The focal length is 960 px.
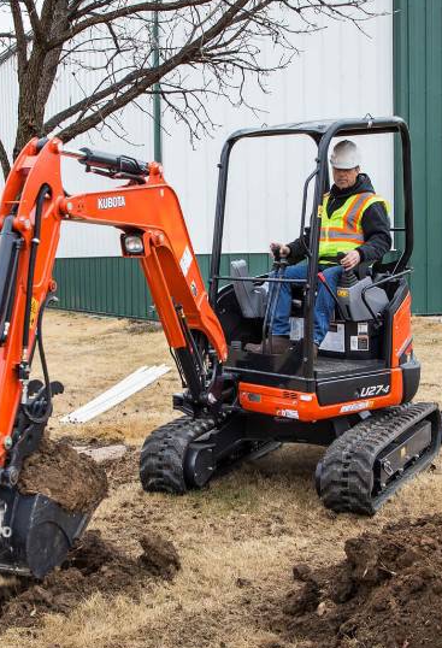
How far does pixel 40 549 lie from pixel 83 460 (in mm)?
633

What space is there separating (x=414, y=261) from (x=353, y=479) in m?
13.8

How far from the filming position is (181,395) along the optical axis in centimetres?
702

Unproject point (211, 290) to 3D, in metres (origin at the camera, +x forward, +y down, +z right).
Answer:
(7.12, -0.25, -0.07)

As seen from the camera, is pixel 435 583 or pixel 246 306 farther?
pixel 246 306

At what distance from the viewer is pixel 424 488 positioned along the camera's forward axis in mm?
6997

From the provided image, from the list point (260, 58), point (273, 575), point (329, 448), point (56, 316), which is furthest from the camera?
point (56, 316)

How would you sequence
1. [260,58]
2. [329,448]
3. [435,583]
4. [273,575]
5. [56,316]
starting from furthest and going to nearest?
[56,316] → [260,58] → [329,448] → [273,575] → [435,583]

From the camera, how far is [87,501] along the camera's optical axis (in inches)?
190

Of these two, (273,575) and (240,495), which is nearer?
(273,575)

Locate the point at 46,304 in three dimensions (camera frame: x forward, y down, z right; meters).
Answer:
(4.88, -0.10, -0.89)

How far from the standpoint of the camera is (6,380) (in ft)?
14.9

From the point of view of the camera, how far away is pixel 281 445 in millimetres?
8322

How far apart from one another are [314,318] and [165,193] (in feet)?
4.96

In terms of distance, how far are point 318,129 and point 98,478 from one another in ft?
10.0

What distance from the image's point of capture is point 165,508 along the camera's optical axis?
658cm

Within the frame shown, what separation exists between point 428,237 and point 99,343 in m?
7.18

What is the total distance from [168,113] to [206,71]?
3.91 ft

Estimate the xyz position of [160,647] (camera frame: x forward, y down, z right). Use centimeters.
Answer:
(440, 150, -28)

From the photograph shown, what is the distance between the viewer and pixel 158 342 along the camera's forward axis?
16.4 metres

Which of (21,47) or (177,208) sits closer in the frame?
(177,208)

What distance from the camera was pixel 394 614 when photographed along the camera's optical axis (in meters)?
4.27

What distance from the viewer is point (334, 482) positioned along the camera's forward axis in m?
6.29
